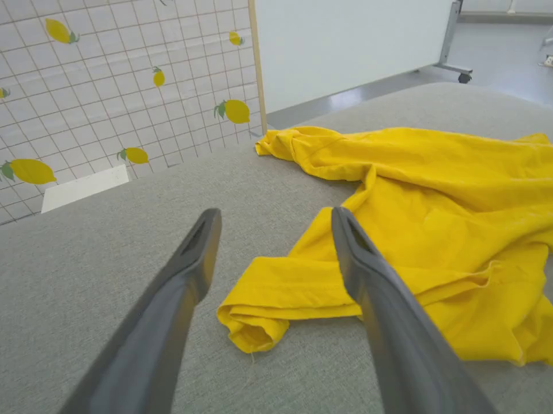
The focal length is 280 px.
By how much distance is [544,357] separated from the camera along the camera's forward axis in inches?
6.61

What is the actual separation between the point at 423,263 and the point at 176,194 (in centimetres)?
25.5

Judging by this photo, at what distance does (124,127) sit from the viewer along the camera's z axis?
2.409 ft

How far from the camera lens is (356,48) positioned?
116.1 centimetres

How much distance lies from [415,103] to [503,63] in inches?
63.02

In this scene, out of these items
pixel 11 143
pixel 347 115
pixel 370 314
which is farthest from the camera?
pixel 11 143

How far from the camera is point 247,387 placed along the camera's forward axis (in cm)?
17.0

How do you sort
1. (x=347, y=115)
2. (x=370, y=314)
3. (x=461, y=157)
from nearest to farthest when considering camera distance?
(x=370, y=314), (x=461, y=157), (x=347, y=115)

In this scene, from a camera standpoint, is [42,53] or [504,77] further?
[504,77]

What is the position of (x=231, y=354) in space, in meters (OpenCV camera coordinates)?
(-0.029, 0.096, 0.184)

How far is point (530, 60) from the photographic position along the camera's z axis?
1489 millimetres

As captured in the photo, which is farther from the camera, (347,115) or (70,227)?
(347,115)

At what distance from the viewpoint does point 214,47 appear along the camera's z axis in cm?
73.2

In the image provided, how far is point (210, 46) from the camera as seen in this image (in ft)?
2.386

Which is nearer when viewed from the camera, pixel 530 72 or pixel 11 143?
pixel 11 143

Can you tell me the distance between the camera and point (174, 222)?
28.0 centimetres

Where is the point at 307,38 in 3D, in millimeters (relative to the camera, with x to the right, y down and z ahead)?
(115, -633, 1027)

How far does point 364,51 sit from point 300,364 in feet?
4.344

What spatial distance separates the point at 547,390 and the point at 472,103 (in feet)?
1.487

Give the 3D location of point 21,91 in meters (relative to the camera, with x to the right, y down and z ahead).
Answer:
(-0.575, -0.262, 0.579)

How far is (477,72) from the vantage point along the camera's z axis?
1.509 metres

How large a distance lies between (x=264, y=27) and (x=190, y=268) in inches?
41.68

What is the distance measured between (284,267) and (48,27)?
2.418ft
